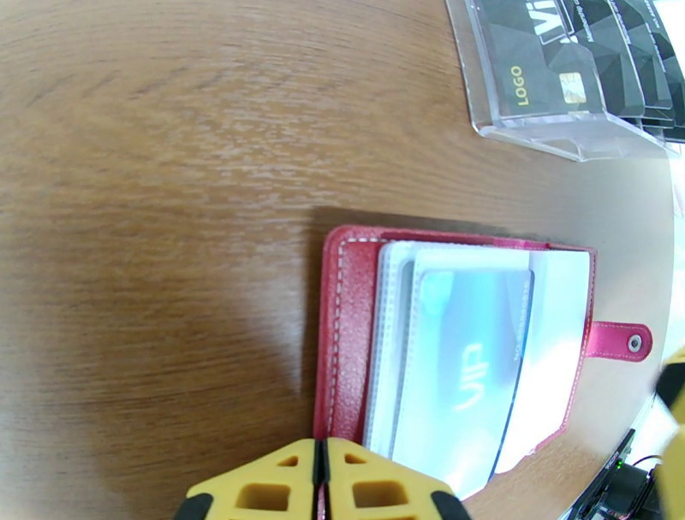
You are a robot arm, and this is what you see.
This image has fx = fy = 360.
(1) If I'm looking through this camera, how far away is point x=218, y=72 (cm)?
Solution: 7.1 cm
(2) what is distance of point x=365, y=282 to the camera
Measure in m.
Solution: 0.086 m
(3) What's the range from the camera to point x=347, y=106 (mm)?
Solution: 85 mm
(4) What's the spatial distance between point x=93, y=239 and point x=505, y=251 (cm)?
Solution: 11.3 cm
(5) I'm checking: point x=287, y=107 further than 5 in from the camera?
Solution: no
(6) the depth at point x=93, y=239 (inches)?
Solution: 2.5 in
